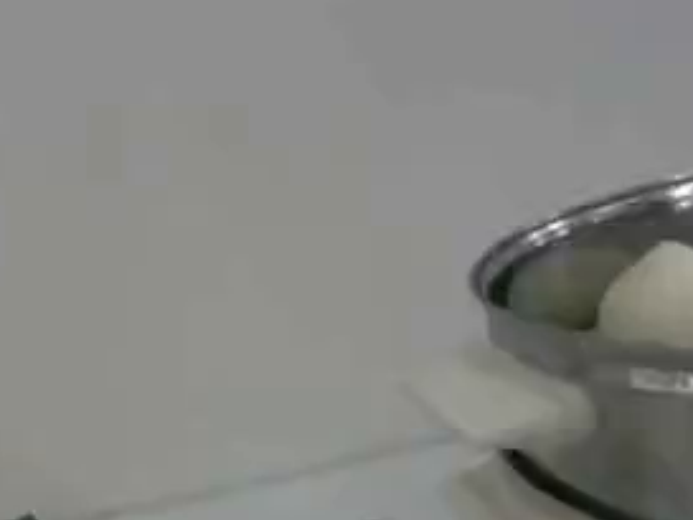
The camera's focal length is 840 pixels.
what is distance of the spot at pixel x=255, y=462 to the camera About 726 mm.
What is the Euclidean distance between the spot at pixel x=255, y=462 and the spot at pixel x=178, y=181? About 254 mm.
Tell me the distance from the viewpoint to the spot at pixel x=138, y=305. About 684 mm.
Depth of the spot at pixel x=582, y=221 from the viewer? About 493 mm.
Let me know whether the spot at pixel x=178, y=181 is farther from the camera than 300 mm. Yep.
Please determine how far apart the spot at pixel x=582, y=221 and the spot at pixel x=178, y=153 are. About 315 mm.
Find the depth of the spot at pixel x=534, y=178. About 707 mm.
distance from camera to the spot at pixel x=178, y=153? About 663 mm.
